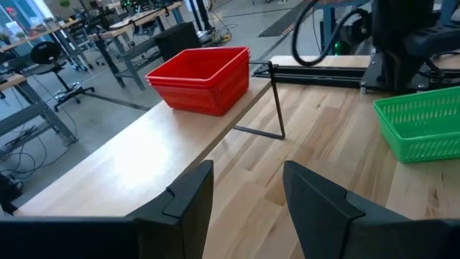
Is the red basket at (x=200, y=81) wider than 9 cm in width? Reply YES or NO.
YES

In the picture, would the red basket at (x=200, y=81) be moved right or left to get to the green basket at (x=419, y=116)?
Right

